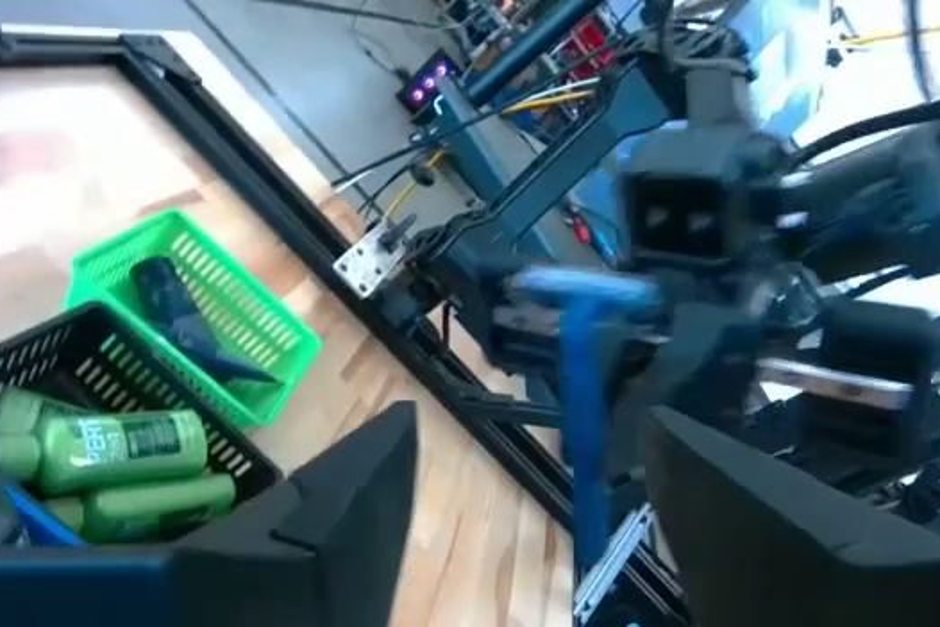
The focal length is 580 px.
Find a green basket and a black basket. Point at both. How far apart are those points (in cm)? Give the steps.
Green basket: at (256, 329), depth: about 46.2 cm
Black basket: at (77, 358), depth: about 34.3 cm
Offset across the image: about 6.4 cm
Depth offset = 46.2 - 34.3 = 11.9 cm
Straight-line distance = sqrt(offset across the image^2 + depth offset^2) = sqrt(6.4^2 + 11.9^2) = 13.5 cm
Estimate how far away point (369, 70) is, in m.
3.838
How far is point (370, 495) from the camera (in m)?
0.075
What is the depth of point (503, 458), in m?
0.693
